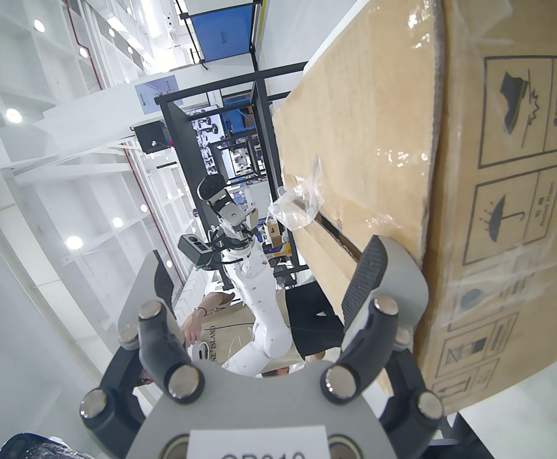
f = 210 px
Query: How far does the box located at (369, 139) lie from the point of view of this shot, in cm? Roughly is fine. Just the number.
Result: 9
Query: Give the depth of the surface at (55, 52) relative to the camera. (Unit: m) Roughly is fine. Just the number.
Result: 3.15
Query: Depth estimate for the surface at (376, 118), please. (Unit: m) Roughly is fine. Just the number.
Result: 0.08
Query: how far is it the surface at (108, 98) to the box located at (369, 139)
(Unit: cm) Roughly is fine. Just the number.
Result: 458
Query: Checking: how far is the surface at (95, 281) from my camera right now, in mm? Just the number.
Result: 3774
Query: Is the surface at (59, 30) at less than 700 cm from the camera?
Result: Yep.
